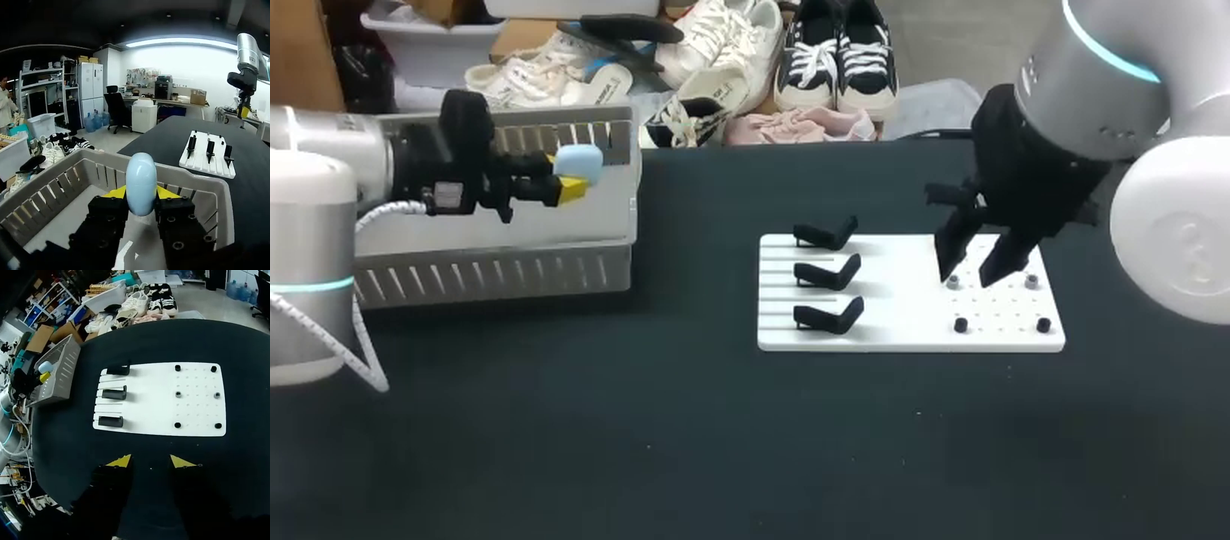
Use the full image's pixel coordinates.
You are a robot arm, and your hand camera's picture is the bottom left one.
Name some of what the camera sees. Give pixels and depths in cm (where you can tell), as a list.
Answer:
- board [193, 411]: 20.6 cm
- box [61, 374]: 31.9 cm
- case [45, 367]

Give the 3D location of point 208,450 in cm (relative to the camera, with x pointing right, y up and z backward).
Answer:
(14.0, -8.9, -18.6)

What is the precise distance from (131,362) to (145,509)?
14.39 inches

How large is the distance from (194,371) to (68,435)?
386 mm

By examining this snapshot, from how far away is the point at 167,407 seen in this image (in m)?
0.23

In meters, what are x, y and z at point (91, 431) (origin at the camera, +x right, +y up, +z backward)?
(-0.115, -0.066, -0.290)

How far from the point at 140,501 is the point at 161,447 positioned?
14.3 centimetres

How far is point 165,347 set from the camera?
10.67 inches

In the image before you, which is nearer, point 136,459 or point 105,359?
point 136,459

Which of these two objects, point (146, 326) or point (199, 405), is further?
point (146, 326)

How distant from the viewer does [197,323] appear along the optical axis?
0.26m

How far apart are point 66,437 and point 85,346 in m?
0.34

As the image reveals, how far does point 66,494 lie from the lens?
28.9 centimetres

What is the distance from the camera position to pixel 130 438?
0.814 ft

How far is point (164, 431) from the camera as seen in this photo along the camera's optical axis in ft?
0.72

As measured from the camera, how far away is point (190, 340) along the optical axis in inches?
9.91

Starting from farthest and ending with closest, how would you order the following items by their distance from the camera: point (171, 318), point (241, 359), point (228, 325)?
point (171, 318), point (228, 325), point (241, 359)

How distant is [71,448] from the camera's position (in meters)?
0.31
